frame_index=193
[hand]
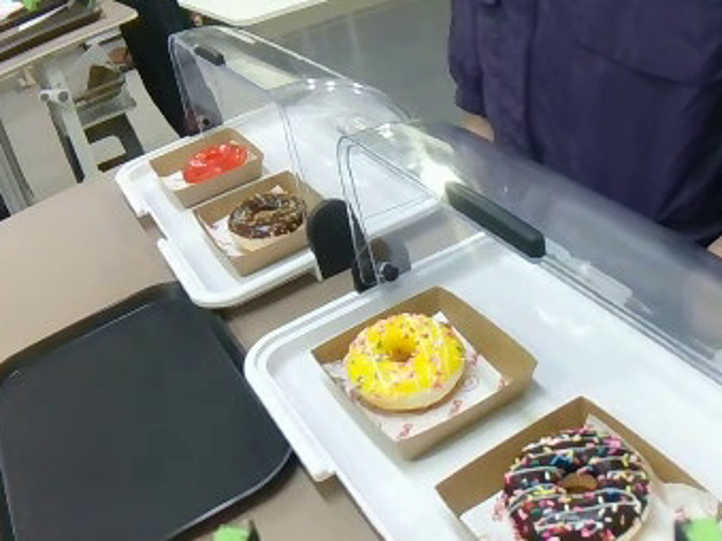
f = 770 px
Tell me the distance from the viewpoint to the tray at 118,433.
Approximately 64.2 centimetres.
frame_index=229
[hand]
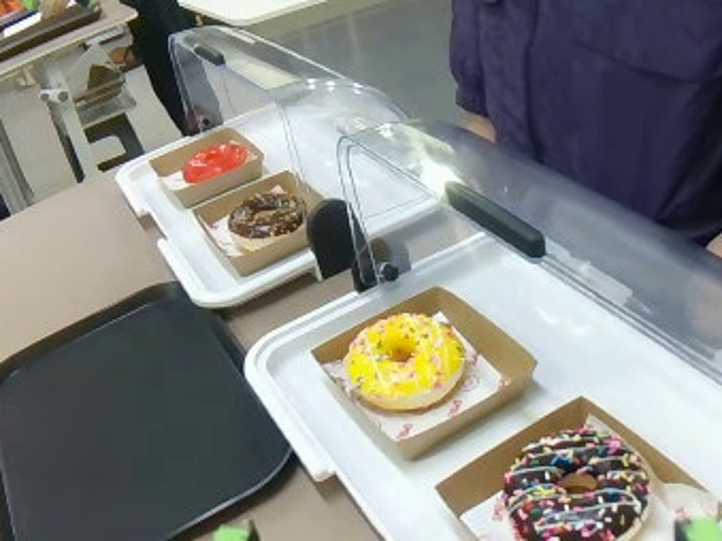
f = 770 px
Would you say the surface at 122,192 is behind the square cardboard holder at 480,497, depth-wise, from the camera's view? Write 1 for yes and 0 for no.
1
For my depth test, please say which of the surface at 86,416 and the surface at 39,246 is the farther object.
The surface at 39,246.
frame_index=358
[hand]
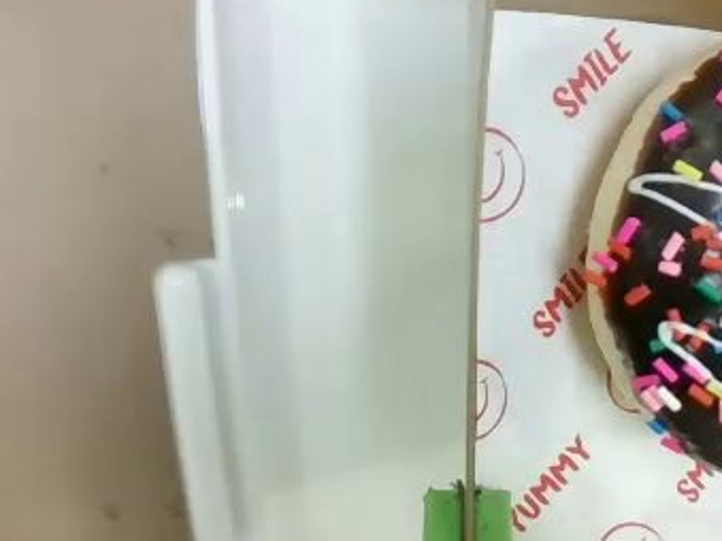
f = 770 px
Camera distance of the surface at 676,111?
Approximately 11.4 centimetres.
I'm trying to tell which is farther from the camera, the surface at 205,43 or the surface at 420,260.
The surface at 420,260.
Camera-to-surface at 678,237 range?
Approximately 11.2 centimetres.
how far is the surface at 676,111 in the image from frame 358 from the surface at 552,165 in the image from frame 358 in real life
Approximately 2.8 centimetres.
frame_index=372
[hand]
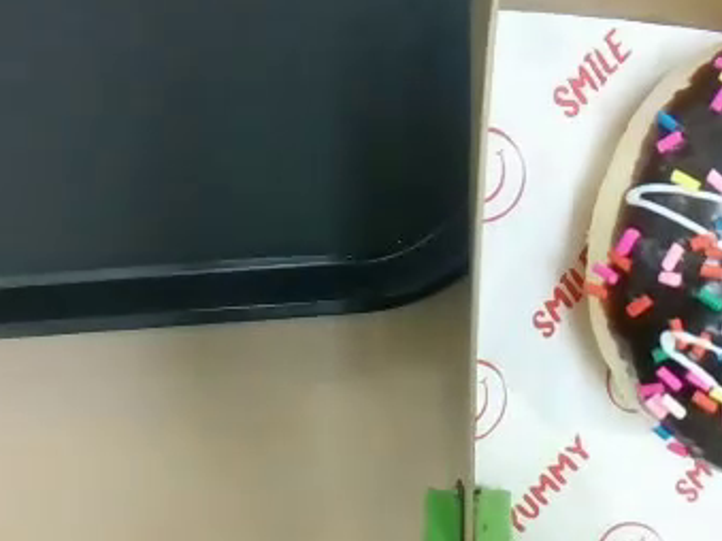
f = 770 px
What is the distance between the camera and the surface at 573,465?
Approximately 14.4 centimetres.
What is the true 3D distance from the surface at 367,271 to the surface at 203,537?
Approximately 10.7 centimetres.
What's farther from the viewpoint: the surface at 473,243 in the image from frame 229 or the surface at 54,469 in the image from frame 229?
The surface at 473,243 in the image from frame 229.
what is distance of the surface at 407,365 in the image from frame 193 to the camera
Approximately 58.6 centimetres.
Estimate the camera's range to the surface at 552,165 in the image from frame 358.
Approximately 13.7 centimetres.
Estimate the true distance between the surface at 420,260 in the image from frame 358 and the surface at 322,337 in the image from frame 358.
Approximately 3.4 centimetres.
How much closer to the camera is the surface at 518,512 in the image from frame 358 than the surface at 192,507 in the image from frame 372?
10.4 centimetres.
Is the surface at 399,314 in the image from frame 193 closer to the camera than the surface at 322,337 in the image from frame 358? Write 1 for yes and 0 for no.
0
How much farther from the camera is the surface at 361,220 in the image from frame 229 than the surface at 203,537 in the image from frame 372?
43.4 centimetres.
